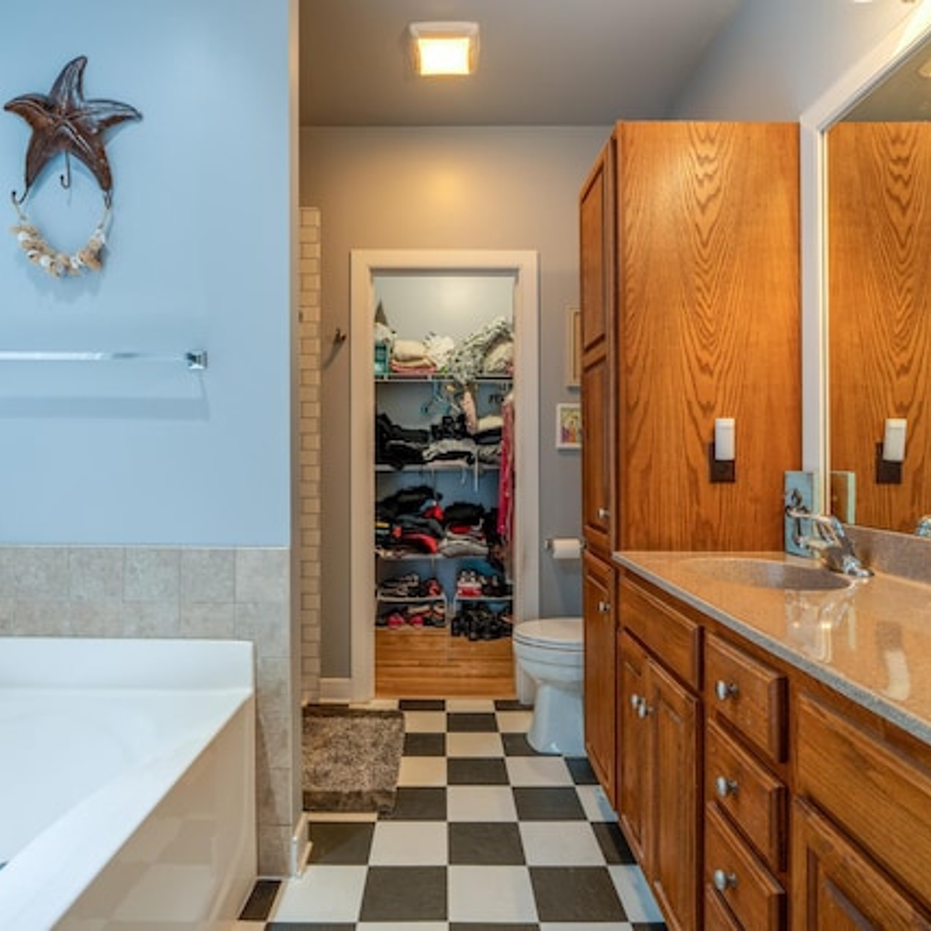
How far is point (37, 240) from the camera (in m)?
1.69
